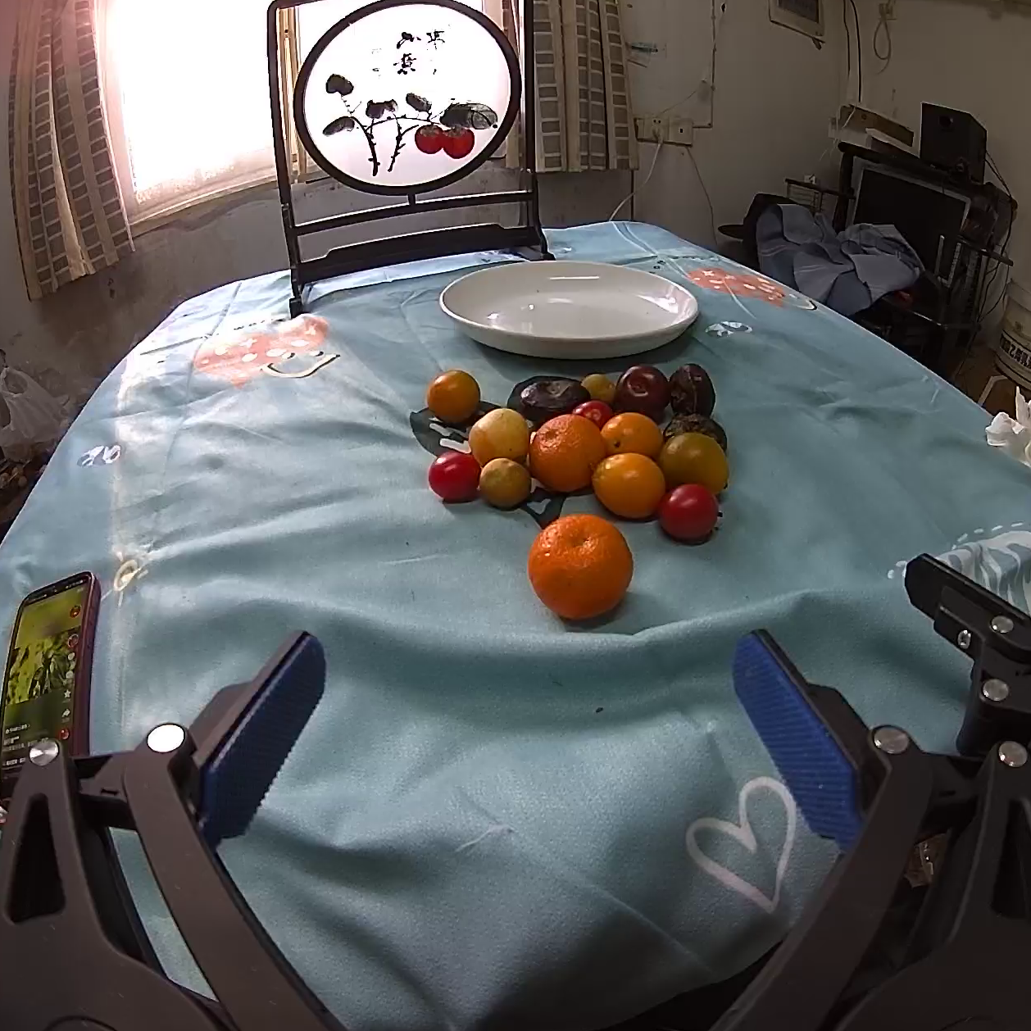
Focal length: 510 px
Would the large orange at (579, 563) go between two walls 9 cm apart?
A. No
B. Yes

B

Which one is deeper in the image, the white plate or the light blue cloth at (520, 818)?
A. the light blue cloth
B. the white plate

B

